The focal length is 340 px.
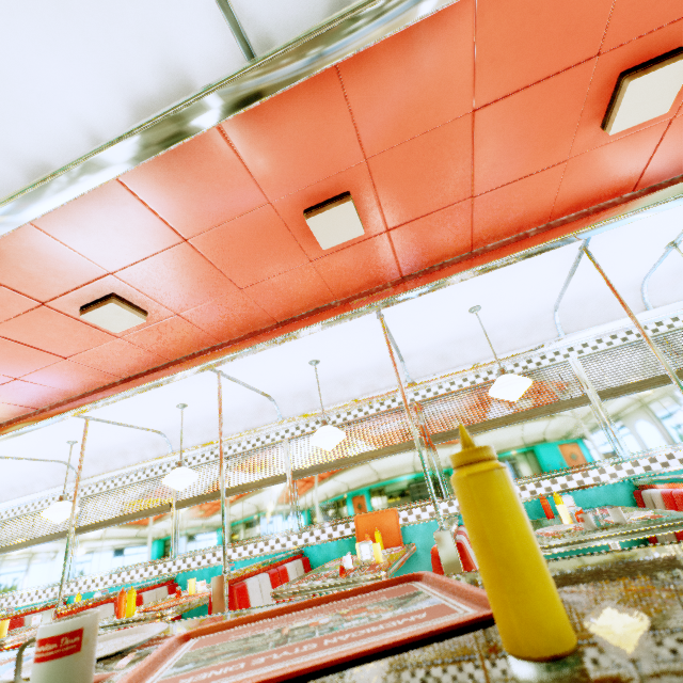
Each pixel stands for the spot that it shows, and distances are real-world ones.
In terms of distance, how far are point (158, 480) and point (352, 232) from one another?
5.26 meters

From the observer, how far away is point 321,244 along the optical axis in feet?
8.38

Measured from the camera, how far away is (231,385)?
445 cm

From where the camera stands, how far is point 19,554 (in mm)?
5926

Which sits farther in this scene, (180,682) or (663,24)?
(663,24)

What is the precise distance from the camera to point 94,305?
2.72 meters

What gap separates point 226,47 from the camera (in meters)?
1.42

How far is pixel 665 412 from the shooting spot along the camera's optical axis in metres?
3.80

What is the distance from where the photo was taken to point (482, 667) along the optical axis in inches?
13.9

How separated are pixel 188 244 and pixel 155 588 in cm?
468

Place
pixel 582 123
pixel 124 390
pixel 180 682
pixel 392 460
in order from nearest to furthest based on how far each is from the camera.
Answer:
1. pixel 180 682
2. pixel 582 123
3. pixel 124 390
4. pixel 392 460

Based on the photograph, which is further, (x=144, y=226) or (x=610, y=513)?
(x=610, y=513)

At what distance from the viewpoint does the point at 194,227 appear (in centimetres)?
231

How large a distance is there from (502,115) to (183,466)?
15.5 feet

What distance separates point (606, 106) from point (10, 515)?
995cm

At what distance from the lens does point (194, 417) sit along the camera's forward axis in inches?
206

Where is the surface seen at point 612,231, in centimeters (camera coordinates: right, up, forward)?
(244, 100, 308)

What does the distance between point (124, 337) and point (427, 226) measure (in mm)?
2948

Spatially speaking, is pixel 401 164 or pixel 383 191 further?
pixel 383 191

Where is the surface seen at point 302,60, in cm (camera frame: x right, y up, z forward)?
(-16, 118, 143)

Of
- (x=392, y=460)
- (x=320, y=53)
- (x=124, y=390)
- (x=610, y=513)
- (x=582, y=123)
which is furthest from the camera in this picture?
(x=392, y=460)

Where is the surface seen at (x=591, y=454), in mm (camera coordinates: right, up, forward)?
(2835, -1276, 3869)

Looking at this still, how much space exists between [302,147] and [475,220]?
5.08 feet
